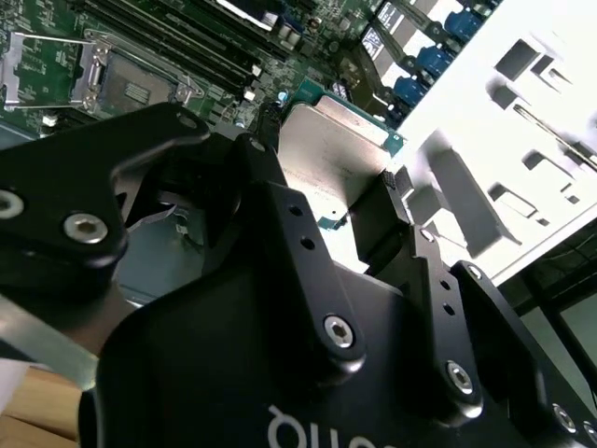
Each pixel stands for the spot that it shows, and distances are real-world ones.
Q: Could you work out the distance between the spot at (184, 31) and the spot at (403, 189)? Reply in plain English.
A: Roughly 9.6 in.
Q: I'd like the distance from the camera to the spot at (154, 272). Reply in plain English.
A: Maybe 12.7 in.
Q: Which lies at a shorter distance from the camera: the spot at (403, 189) or the spot at (343, 102)? Reply in plain English.
A: The spot at (343, 102) is nearer.
Q: Identify the one closer to the camera: the spot at (33, 150) or the spot at (217, 105). Reply in plain English.
A: The spot at (33, 150) is closer.
Q: The spot at (159, 241) is further than the spot at (184, 31) by how much? Reply in plain English.
A: 2.2 in behind.
